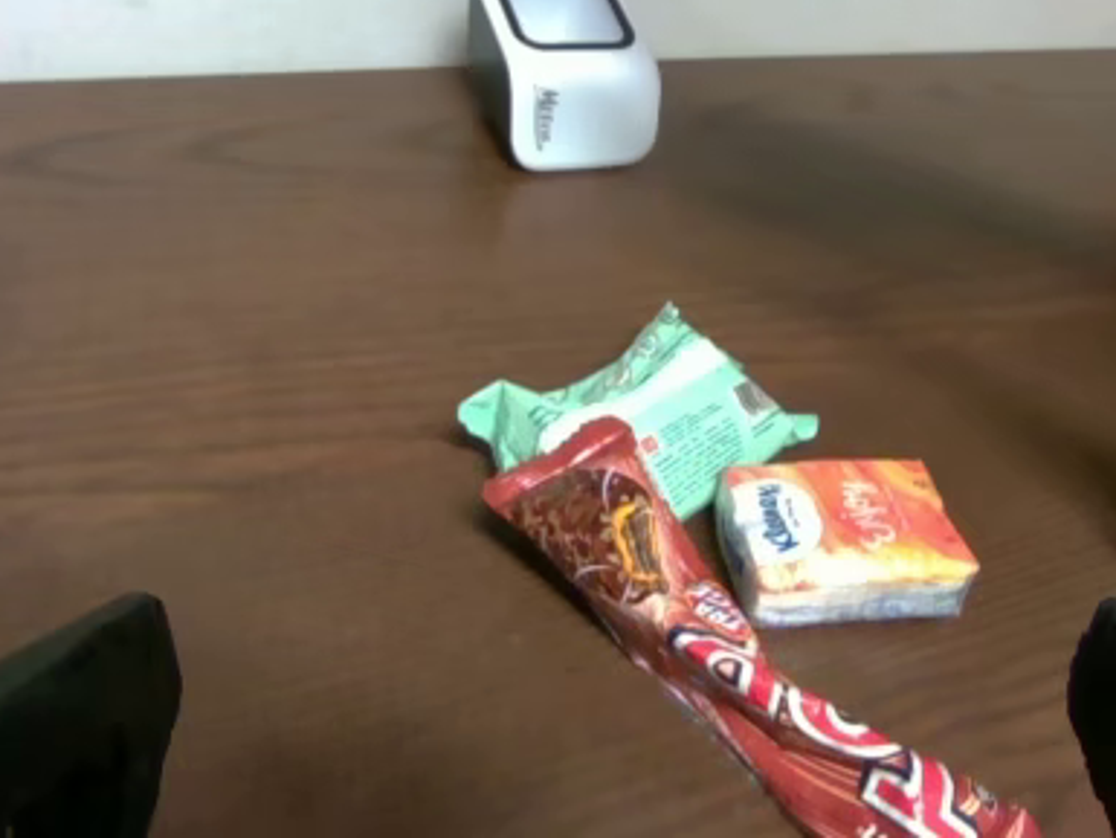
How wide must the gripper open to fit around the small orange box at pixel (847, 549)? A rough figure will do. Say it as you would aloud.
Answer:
five centimetres
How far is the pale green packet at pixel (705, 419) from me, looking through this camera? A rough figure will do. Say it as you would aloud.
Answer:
thirty-three centimetres
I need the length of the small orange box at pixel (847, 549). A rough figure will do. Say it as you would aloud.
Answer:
eight centimetres
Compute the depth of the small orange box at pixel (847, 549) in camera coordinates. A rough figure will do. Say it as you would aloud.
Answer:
thirty centimetres
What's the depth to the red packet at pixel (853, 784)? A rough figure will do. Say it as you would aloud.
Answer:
twenty-four centimetres
